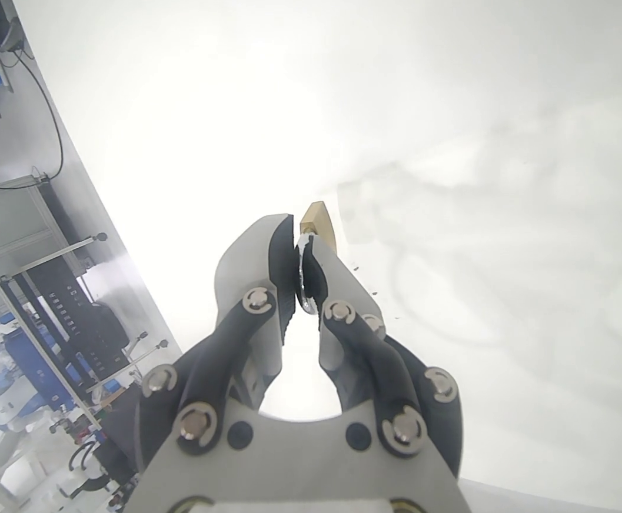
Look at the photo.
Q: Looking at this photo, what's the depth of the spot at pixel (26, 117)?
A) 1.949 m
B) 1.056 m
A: A
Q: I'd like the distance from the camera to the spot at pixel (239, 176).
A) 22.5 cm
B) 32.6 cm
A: A
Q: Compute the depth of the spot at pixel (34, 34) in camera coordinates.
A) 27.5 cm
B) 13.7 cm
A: A
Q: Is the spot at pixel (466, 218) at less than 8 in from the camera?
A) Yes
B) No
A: A
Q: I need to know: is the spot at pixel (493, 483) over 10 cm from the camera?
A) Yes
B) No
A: A
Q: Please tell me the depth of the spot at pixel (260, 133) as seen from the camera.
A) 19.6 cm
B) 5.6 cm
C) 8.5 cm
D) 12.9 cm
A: A
